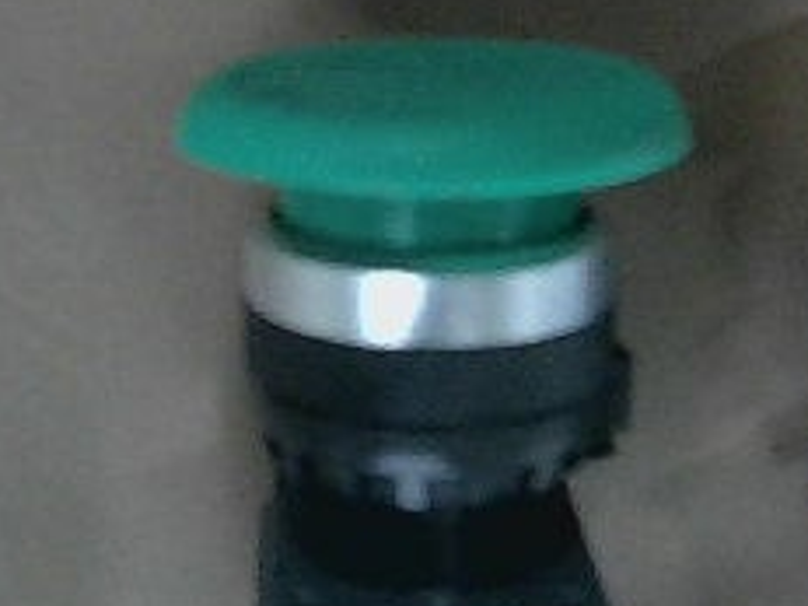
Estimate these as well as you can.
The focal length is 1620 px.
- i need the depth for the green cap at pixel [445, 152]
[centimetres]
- 11.7 centimetres
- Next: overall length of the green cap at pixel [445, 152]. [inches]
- 1.5 inches
